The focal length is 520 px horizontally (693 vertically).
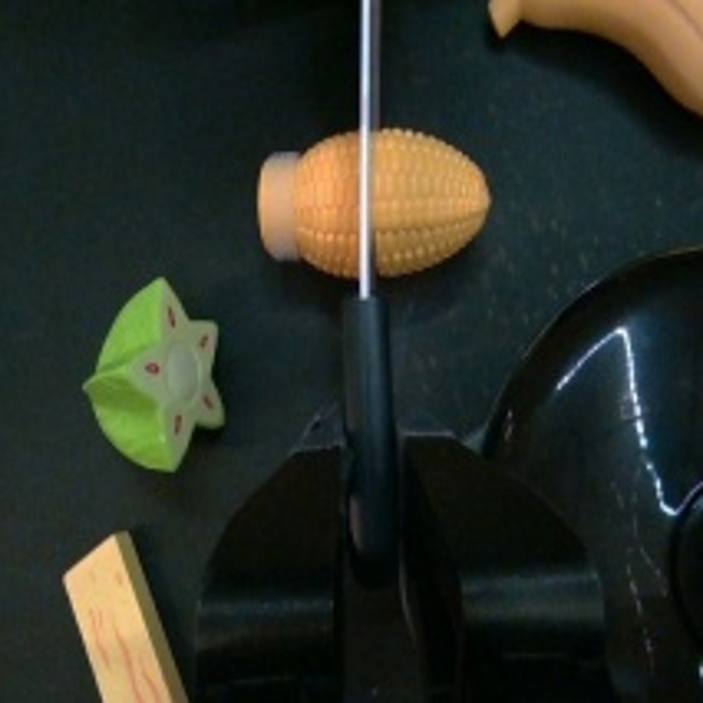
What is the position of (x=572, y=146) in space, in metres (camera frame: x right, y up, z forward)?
(0.076, 0.053, 0.179)

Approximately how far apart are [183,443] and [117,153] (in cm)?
10.0

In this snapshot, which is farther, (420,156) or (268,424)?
(268,424)

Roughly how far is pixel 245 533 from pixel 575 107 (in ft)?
0.527

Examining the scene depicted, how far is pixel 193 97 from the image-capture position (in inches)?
8.14

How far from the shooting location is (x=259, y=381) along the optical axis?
0.608 ft

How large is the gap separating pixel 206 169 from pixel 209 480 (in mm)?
89

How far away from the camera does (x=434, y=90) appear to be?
0.623ft

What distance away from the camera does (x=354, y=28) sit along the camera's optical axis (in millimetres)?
199

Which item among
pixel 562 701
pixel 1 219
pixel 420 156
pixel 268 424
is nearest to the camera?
pixel 562 701

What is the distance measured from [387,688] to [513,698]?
0.106 meters

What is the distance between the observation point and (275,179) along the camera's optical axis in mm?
170

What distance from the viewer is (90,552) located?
0.622 feet

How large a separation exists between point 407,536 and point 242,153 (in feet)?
0.432

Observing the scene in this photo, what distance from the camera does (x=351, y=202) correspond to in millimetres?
156

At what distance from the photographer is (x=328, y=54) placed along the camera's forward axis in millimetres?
199

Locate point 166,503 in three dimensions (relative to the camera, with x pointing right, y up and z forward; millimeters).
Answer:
(-67, -41, 186)

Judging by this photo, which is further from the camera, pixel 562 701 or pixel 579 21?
pixel 579 21

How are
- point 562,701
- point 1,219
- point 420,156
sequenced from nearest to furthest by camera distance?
point 562,701 → point 420,156 → point 1,219

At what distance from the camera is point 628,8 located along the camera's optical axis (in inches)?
6.38

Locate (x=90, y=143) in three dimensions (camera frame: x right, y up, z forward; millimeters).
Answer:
(-108, 64, 212)

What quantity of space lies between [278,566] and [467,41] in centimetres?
16.7

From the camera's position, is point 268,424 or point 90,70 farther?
point 90,70
